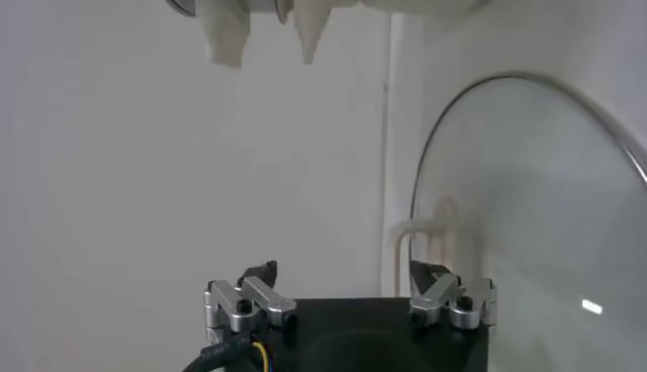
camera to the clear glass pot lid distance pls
About 7.1 in
